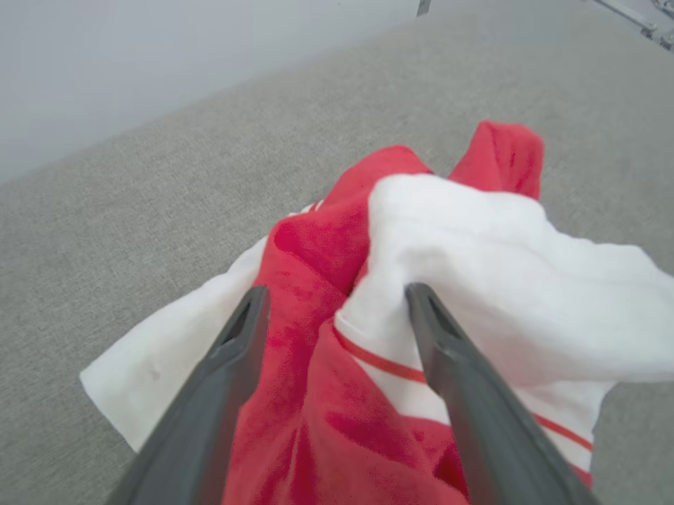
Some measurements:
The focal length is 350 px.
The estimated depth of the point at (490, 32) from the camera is 34.5 centimetres.
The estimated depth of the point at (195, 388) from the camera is 6.8 centimetres.
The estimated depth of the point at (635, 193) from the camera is 24.2 centimetres.
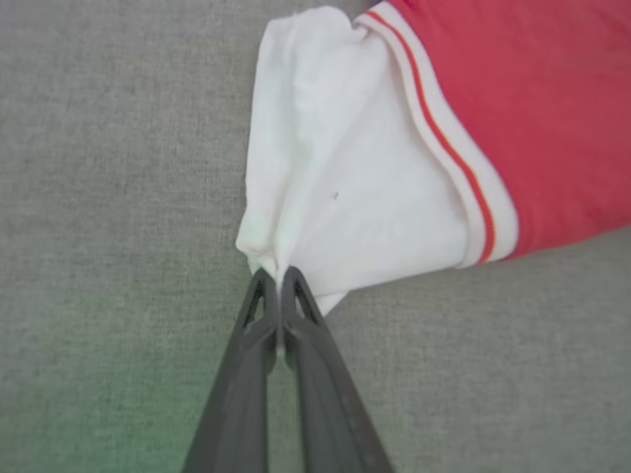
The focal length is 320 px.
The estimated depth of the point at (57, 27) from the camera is 10.9 centimetres.
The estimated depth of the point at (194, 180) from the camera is 11.3 centimetres.
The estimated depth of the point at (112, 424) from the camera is 8.9 centimetres.
